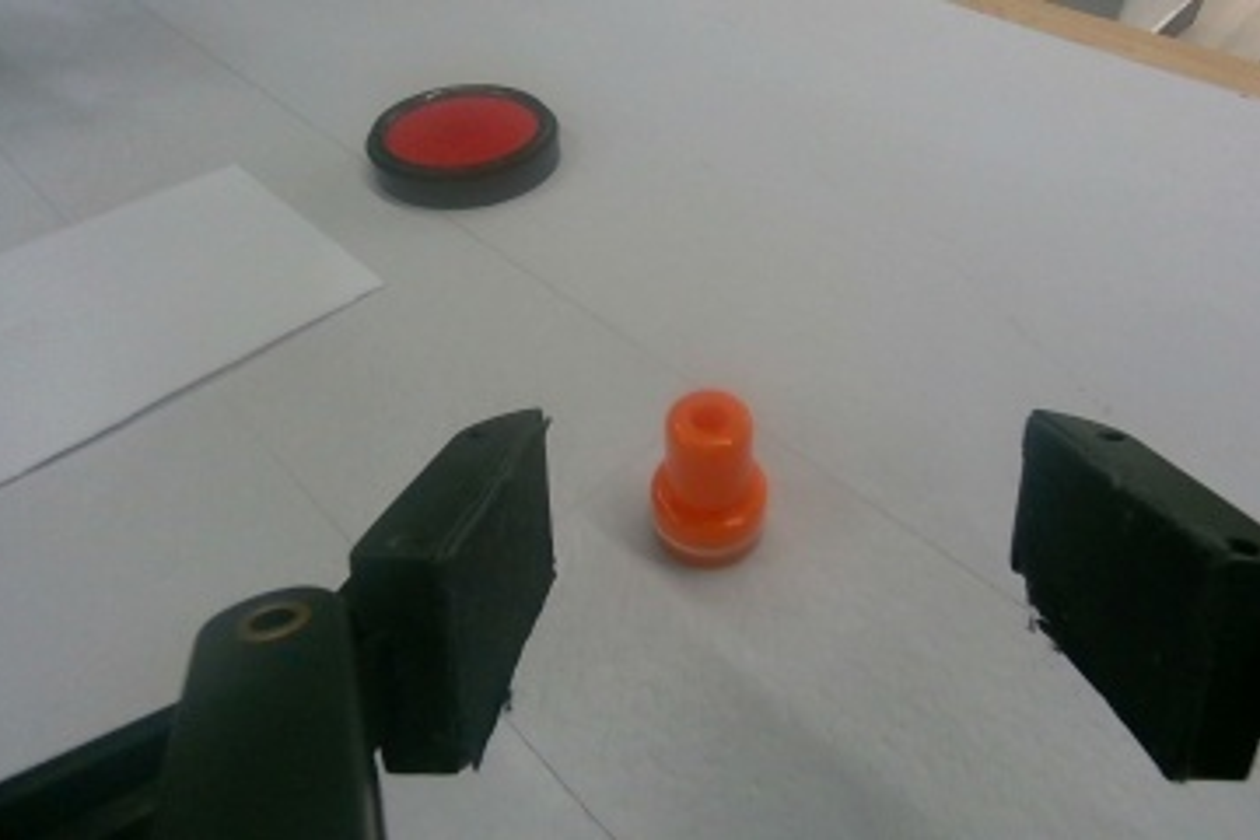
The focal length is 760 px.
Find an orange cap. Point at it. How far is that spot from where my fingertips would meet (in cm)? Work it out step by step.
Where the fingertips would meet: pixel (776, 463), depth ≈ 11.2 cm
Orange cap: pixel (708, 488), depth ≈ 15.8 cm
Ahead = object depth - fingertip depth = 15.8 - 11.2 = 4.6 cm
Right of the fingertips ≈ -1.0 cm
Down from the fingertips ≈ 0.8 cm
Total distance = √(ahead² + right² + down²) = √(4.6² + (-1.0)² + 0.8²) = 4.8 cm
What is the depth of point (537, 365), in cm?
21.6
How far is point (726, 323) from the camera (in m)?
0.229
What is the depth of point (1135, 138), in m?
0.309
